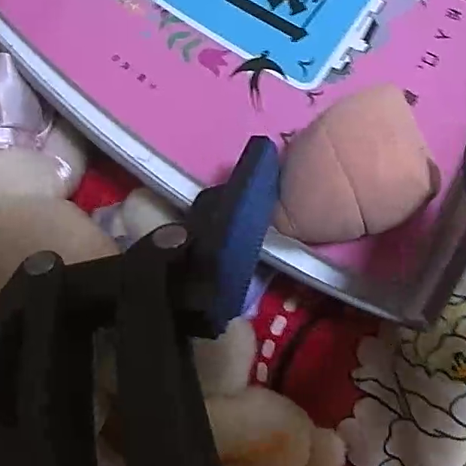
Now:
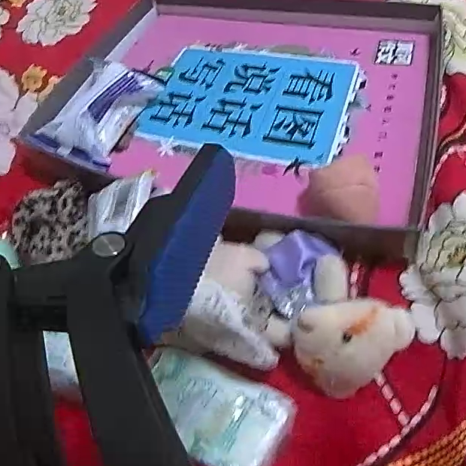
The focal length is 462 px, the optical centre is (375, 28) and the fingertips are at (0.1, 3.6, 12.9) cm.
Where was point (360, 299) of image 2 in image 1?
[266, 397]
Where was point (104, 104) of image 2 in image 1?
out of view
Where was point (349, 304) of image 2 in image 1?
[241, 409]
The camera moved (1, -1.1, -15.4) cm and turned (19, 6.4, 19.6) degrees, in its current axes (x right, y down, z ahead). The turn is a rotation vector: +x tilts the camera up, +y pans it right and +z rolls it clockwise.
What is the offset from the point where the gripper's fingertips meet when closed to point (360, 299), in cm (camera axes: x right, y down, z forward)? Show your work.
In image 1: (266, 397)
Lens distortion: too large to triangulate
Depth ≈ 20.2 cm
Right of the camera ≈ -0.7 cm
Down from the camera ≈ 13.5 cm
Offset = (right, down, depth) - fingertips = (-0.7, 13.5, 20.2) - (0.1, 3.6, 12.9) = (-0.8, 9.9, 7.3) cm
Is that point where the fingertips would close? no
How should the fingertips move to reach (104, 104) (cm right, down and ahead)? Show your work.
In image 1: out of view, so can't triangulate
Depth ≈ 30.2 cm
Right of the camera ≈ -20.4 cm
Down from the camera ≈ 5.7 cm
Offset = (right, down, depth) - fingertips = (-20.4, 5.7, 30.2) - (0.1, 3.6, 12.9) = (-20.5, 2.1, 17.3) cm
Is that point where the fingertips would close? no
